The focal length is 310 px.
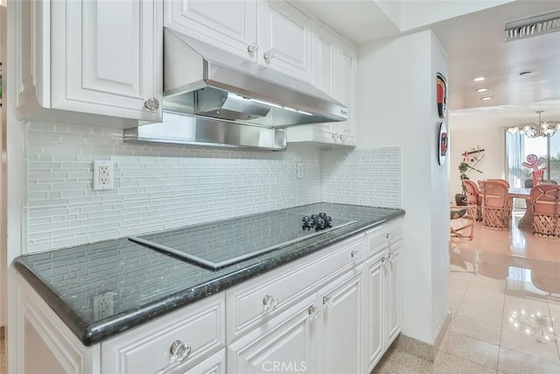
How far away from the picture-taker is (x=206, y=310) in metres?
0.85

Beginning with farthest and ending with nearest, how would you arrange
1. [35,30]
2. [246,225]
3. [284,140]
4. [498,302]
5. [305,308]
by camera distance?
[498,302] → [284,140] → [246,225] → [305,308] → [35,30]

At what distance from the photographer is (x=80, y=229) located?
1.23m

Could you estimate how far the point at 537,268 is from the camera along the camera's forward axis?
147 inches

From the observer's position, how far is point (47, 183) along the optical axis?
1153mm

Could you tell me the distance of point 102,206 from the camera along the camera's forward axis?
4.23 ft

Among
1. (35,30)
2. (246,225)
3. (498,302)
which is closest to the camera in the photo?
(35,30)

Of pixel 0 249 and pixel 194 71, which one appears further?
pixel 0 249

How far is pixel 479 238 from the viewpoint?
5.35m

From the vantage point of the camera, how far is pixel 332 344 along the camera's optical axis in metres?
1.40

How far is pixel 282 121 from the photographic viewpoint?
6.13 feet

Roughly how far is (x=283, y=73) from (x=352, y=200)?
1.20 m

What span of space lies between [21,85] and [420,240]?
2.23m

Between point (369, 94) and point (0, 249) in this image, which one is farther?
point (369, 94)

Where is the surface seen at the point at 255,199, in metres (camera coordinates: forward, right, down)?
(2.01, -0.16, 0.08)

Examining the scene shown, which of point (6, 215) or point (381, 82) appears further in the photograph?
point (381, 82)

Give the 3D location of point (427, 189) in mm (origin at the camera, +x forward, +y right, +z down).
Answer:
(2062, 987, 18)

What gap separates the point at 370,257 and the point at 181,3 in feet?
4.99

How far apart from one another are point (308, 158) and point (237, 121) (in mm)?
860

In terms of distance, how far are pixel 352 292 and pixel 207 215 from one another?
0.87 meters

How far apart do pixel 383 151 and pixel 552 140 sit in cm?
885

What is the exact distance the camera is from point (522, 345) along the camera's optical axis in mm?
2145

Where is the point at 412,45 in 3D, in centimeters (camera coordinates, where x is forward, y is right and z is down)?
(210, 90, -97)
